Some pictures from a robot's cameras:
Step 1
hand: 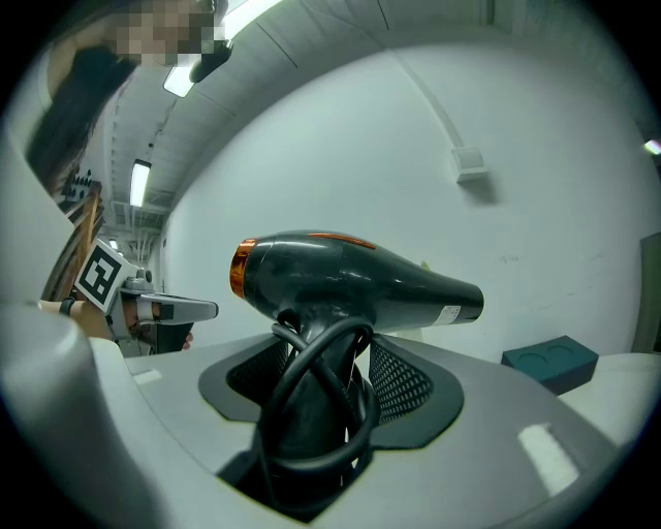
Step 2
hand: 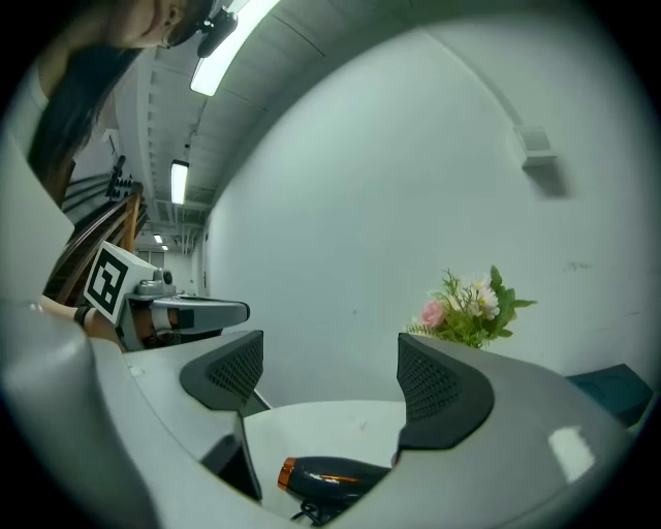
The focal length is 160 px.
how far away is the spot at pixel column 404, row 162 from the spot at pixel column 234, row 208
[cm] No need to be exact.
147 centimeters
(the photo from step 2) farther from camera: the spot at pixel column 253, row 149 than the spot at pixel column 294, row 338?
Yep
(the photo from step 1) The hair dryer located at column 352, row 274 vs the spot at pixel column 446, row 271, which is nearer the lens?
The hair dryer located at column 352, row 274
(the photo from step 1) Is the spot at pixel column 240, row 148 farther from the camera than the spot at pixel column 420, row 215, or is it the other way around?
The spot at pixel column 240, row 148
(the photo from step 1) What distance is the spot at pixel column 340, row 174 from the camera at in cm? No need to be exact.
49 centimeters
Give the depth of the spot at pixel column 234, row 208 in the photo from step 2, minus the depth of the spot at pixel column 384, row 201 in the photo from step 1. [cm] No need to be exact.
87 centimeters
